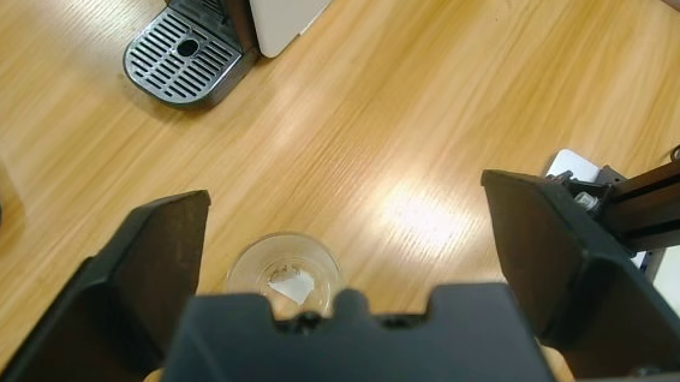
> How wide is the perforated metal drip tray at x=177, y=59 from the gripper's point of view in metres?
0.084
